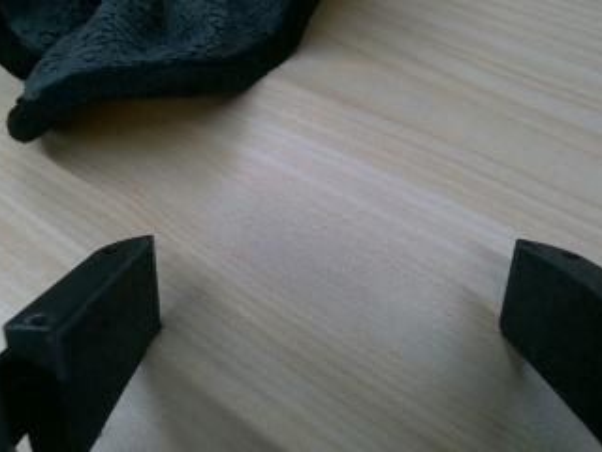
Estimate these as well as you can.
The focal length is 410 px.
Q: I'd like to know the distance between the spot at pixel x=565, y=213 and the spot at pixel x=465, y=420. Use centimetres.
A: Somewhere around 6.6 centimetres.
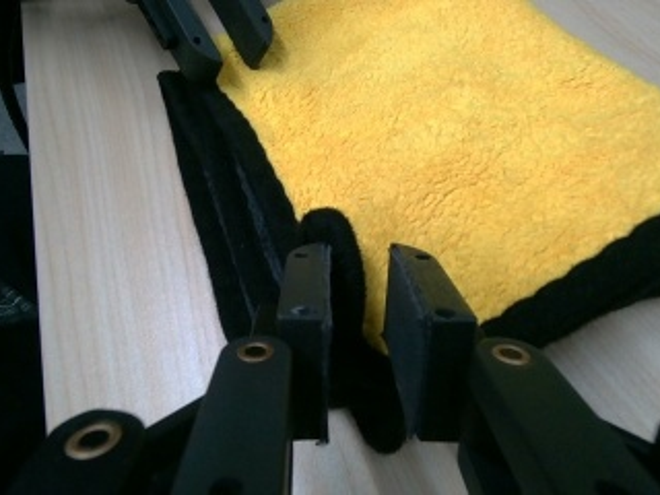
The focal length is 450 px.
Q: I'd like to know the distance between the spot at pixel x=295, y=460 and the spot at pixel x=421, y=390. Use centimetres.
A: Somewhere around 6.1 centimetres.
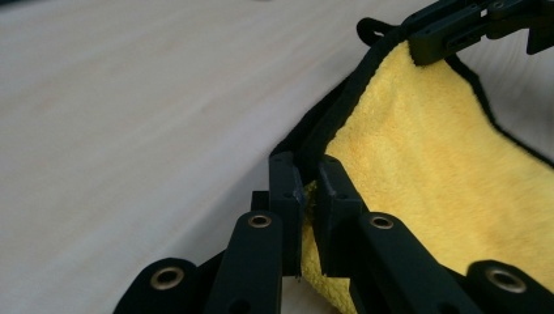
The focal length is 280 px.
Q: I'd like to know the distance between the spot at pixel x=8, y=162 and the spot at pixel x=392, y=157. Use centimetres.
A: Somewhere around 21.6 centimetres.
